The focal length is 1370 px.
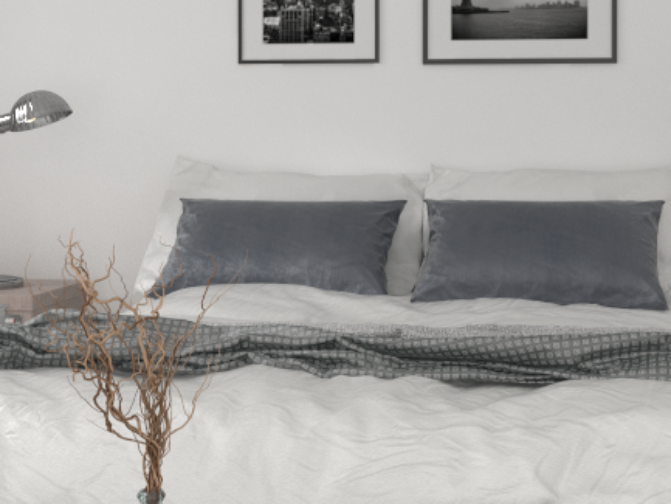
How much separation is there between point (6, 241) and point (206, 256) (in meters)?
1.21

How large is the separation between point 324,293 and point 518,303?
62cm

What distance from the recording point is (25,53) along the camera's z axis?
5414mm

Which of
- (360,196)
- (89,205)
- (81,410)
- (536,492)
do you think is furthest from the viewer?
(89,205)

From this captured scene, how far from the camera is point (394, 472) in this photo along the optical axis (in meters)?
2.85

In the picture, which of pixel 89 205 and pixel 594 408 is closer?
pixel 594 408

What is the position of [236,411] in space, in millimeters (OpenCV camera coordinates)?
(-214, 345, 3041)

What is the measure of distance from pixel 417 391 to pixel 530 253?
140 cm

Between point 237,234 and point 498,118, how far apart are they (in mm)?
1108

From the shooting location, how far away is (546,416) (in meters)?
2.94

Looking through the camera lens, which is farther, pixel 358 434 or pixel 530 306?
pixel 530 306

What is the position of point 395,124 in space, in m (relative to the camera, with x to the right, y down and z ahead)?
(0.23, -0.48, 5.16)

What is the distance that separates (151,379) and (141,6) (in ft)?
11.8

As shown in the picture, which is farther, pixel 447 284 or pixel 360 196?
pixel 360 196

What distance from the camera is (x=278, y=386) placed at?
3.15 m

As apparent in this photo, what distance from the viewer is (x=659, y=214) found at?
462 cm

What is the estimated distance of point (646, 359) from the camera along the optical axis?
3.17 metres

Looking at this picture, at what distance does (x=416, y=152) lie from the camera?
16.9ft

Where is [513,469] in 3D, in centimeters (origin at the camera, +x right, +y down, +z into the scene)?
(36, 44, 280)

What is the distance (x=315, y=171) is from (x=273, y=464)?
2.42 metres

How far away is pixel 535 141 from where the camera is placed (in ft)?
16.6

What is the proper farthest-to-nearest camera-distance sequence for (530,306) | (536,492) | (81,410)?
(530,306)
(81,410)
(536,492)

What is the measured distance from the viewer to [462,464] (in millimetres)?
2838
